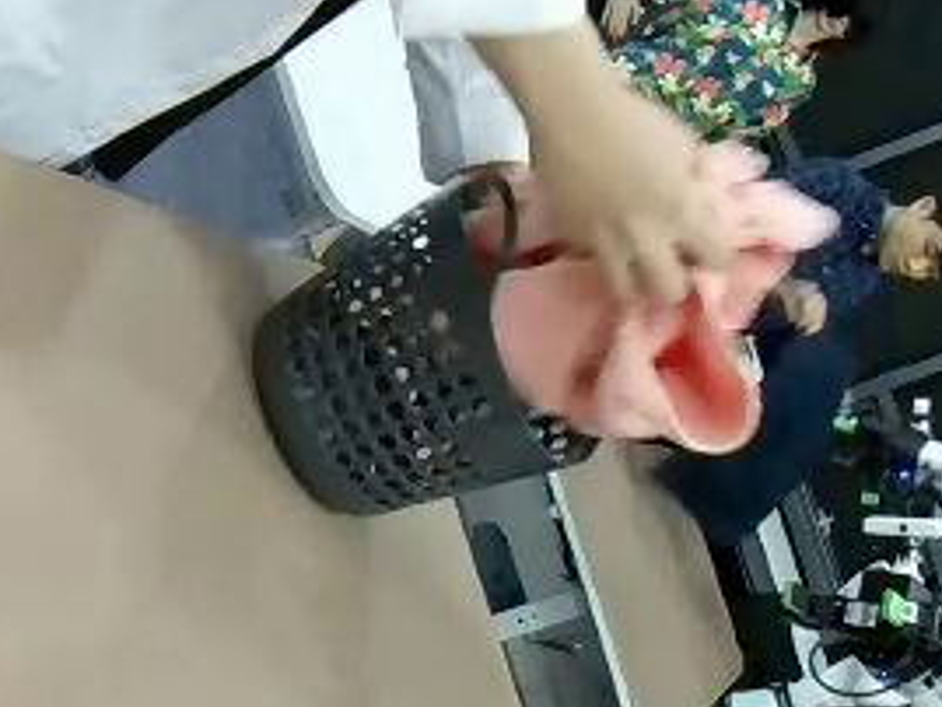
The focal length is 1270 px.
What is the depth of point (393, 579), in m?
1.106
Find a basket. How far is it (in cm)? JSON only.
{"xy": [386, 404], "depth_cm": 93.0}
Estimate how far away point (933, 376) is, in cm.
459.5
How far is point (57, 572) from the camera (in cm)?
68.7
